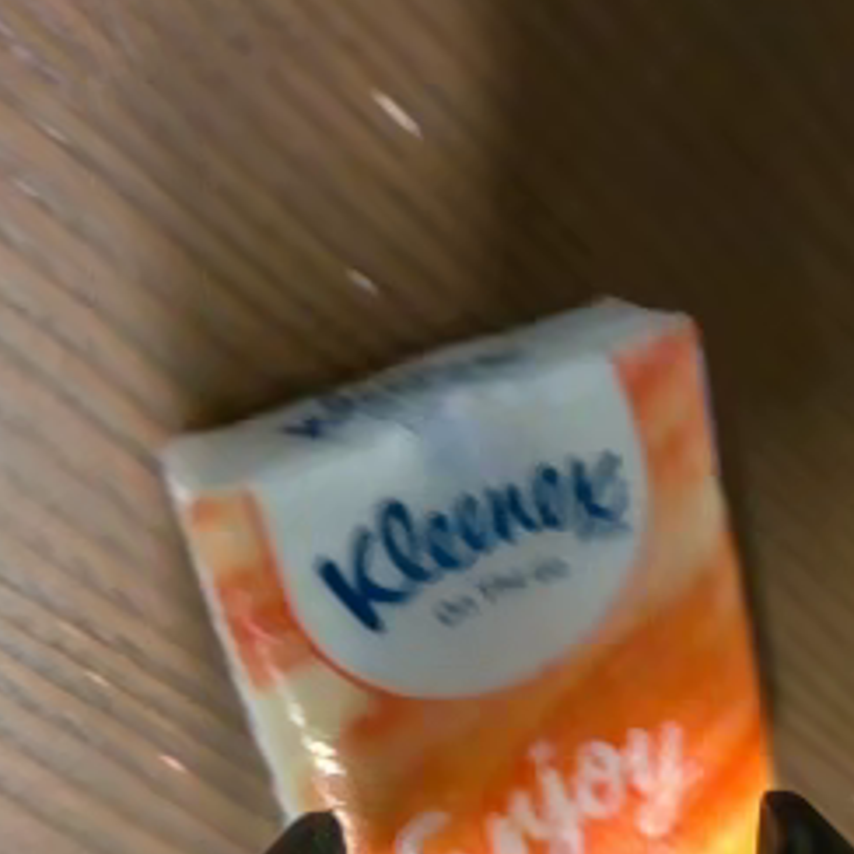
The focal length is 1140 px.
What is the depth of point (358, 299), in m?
0.12
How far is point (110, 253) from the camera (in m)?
0.11
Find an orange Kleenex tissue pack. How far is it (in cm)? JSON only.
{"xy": [460, 526], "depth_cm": 10.4}
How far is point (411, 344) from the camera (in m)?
0.13
